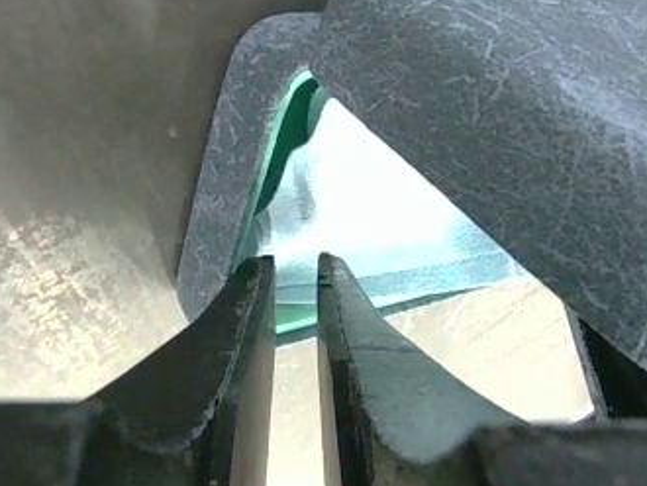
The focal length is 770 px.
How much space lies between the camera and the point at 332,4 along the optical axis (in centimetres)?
10.4

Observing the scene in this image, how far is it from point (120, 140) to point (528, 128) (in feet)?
0.22

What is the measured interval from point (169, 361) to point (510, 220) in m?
0.04

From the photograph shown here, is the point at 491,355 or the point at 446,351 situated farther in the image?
the point at 491,355

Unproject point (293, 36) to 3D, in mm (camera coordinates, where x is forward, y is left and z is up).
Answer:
(112, 5, 31)

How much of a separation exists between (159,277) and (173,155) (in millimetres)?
29

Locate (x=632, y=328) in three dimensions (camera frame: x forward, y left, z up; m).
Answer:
(0.079, -0.031, -0.008)

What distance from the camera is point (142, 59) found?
113mm

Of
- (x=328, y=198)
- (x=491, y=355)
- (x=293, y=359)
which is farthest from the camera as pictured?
(x=491, y=355)

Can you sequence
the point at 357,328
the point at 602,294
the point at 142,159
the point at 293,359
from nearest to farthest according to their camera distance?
the point at 602,294, the point at 357,328, the point at 142,159, the point at 293,359

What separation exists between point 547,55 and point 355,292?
50 millimetres

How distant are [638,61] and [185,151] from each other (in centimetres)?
7.3

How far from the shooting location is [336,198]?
0.508 feet

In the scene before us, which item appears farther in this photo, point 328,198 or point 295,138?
point 328,198

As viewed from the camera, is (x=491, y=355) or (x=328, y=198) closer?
(x=328, y=198)

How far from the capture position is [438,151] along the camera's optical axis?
0.09 metres

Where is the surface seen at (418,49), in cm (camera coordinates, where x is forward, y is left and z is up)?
(9.3, -1.2, 2.4)

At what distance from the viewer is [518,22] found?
9.5 centimetres

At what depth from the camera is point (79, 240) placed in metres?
0.13

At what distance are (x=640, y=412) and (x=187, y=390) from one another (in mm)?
116

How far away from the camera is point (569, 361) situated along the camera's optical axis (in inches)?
12.89

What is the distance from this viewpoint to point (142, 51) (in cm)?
11.2

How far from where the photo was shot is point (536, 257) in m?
0.09
